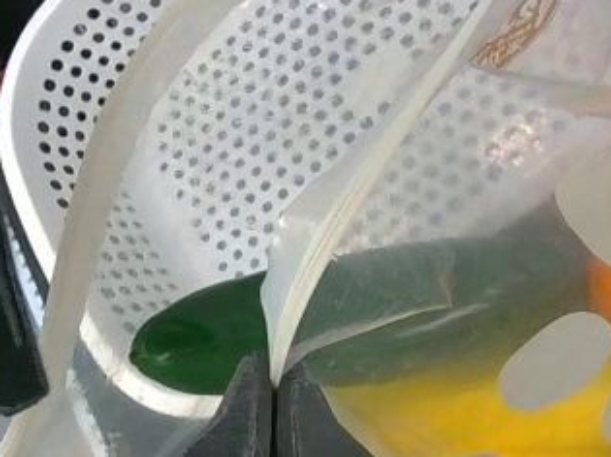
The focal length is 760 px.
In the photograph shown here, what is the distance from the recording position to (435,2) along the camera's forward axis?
0.394 m

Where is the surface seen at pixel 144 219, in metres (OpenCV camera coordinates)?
(-0.095, -0.005, 0.447)

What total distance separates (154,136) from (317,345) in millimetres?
348

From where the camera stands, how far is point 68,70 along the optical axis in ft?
1.394

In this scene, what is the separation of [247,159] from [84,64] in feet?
0.349

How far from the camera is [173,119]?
0.460 metres

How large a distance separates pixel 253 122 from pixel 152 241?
90 millimetres

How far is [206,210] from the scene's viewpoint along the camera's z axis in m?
0.441

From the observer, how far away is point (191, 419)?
1.114ft

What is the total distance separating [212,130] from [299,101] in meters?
0.058

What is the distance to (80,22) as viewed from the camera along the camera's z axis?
0.411m

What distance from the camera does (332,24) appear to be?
1.375 ft

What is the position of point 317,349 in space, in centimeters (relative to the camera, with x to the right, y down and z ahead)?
(0.2, 2.2, 13.8)

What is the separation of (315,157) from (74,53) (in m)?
0.146

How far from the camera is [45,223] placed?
1.268 ft

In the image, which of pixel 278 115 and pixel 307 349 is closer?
pixel 307 349

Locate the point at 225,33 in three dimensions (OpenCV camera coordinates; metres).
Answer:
(-0.046, -0.113, 0.448)

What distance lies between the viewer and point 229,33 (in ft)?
1.465

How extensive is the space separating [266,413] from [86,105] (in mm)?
364
